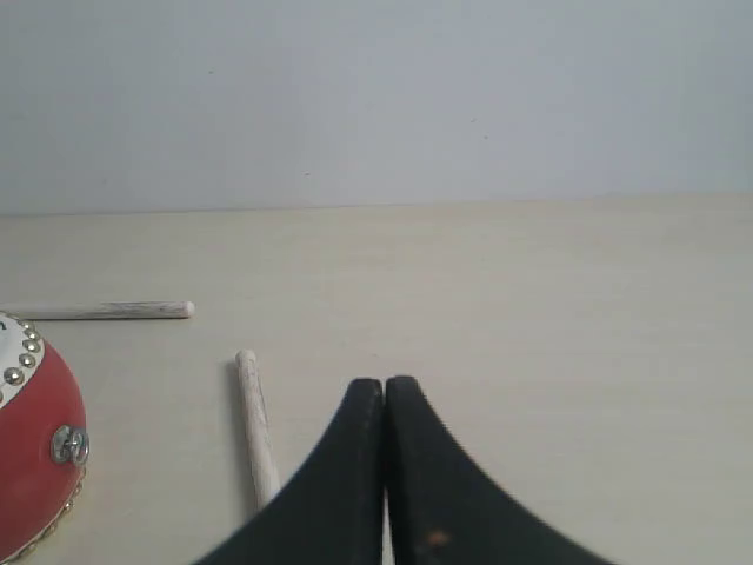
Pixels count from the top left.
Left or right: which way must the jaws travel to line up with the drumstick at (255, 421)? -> left
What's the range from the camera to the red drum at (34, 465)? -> 29.7 centimeters
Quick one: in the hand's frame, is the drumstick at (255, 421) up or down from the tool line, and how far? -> down: 16.4 centimeters
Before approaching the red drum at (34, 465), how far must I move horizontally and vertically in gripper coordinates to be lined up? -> left: 17.3 centimeters, then down: 12.8 centimeters
